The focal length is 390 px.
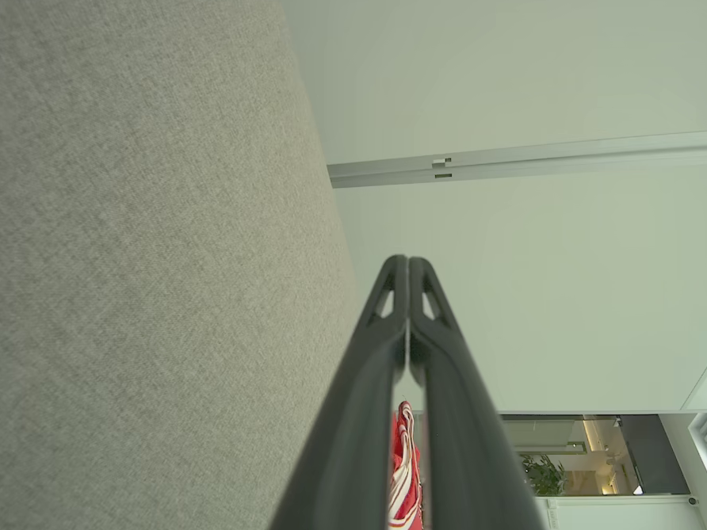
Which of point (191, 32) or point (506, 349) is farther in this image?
point (506, 349)

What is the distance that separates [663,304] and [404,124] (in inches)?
31.78

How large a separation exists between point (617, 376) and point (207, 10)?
1.369 metres

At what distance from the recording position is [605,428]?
126.45 inches

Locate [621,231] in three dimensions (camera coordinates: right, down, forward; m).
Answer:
(0.585, -0.072, 0.777)

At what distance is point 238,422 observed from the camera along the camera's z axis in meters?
0.234

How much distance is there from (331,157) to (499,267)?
0.470m

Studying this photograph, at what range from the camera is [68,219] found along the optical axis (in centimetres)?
14.2

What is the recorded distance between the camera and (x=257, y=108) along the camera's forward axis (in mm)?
263

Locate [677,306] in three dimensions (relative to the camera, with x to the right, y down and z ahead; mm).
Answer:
(825, 107, 894)

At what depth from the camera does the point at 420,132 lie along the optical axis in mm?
700

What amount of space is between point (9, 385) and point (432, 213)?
0.768 m

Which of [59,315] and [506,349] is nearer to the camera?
[59,315]

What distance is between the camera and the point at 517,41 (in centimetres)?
56.7

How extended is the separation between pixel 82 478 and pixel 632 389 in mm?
1450

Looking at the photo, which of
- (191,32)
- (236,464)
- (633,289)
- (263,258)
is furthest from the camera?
(633,289)

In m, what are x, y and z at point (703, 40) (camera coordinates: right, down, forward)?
(0.537, -0.347, 0.507)

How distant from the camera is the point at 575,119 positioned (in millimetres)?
631

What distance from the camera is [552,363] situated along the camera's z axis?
3.684 feet

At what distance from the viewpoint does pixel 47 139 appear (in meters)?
0.134

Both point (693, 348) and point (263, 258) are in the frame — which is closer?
point (263, 258)

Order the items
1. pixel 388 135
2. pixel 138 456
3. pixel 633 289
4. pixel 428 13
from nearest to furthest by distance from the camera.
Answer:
pixel 138 456 < pixel 428 13 < pixel 388 135 < pixel 633 289
